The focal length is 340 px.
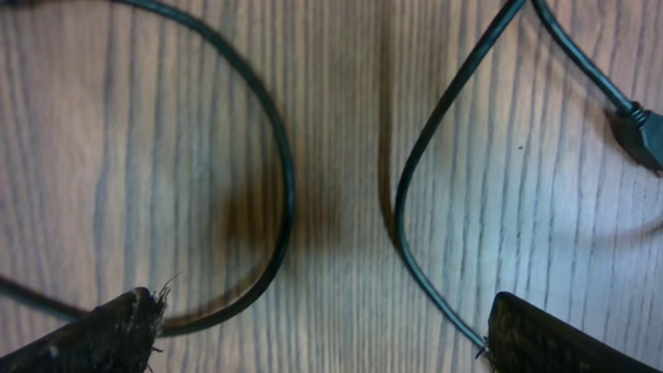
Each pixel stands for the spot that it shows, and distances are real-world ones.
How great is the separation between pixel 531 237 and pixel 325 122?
4.43 inches

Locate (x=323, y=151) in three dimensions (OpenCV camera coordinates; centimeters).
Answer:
(-0.2, -1.4, 14.7)

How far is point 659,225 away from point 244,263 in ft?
0.66

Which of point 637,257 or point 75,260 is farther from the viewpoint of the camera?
point 637,257

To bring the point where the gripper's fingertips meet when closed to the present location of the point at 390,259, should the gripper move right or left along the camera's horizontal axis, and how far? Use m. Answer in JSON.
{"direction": "right", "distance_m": 0.029}

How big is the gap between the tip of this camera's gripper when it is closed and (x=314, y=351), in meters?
0.08

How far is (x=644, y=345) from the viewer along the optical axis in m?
0.17

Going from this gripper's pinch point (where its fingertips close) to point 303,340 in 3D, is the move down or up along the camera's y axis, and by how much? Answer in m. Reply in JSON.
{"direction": "down", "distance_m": 0.038}

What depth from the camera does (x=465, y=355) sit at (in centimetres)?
16.6

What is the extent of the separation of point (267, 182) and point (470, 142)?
0.09 meters

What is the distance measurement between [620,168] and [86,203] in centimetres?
24.4

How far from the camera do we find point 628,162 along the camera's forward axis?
0.16 metres

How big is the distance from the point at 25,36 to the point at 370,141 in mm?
145

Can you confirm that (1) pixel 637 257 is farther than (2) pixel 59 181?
Yes

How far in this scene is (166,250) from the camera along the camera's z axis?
14.7cm

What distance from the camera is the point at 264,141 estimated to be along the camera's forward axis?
0.474ft

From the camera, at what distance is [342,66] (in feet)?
0.47

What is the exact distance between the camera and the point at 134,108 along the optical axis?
139 mm

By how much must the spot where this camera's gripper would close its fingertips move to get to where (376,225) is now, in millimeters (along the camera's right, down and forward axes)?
(22, -16, 58)

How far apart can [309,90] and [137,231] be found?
0.316 ft

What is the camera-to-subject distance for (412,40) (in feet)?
0.47

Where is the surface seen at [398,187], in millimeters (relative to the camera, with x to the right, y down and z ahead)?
(31, 1, 151)

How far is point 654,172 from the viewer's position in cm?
16.0

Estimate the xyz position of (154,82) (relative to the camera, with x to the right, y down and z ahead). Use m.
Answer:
(-0.072, -0.042, 0.138)
